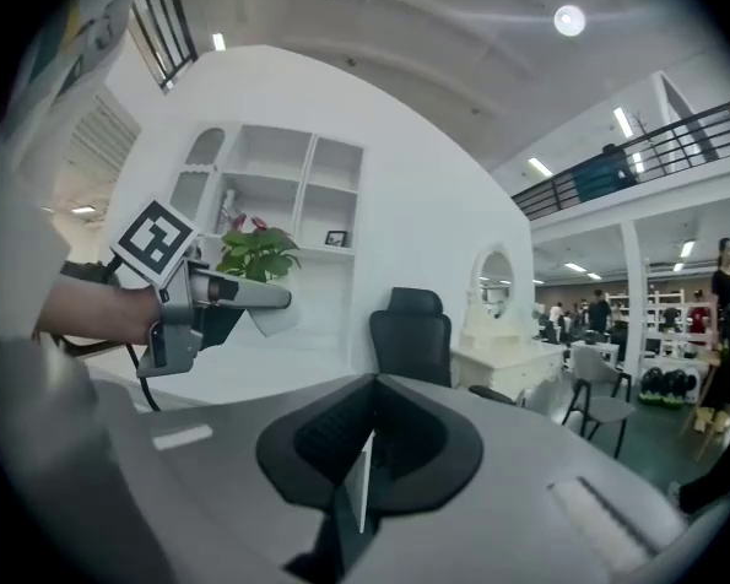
Q: The point at (389, 299) is how far from the camera?
A: 1020 mm.
Q: Pick the farther one: the point at (522, 323) or the point at (239, 138).
A: The point at (522, 323).
Q: Which of the point at (515, 145) and the point at (400, 222) is at the greater distance from the camera?
A: The point at (515, 145).
Q: Depth estimate for the point at (514, 308), please.
A: 1373 mm.
Q: Work out how far the point at (355, 324) is from the camera's viewpoint.
A: 1015 mm.
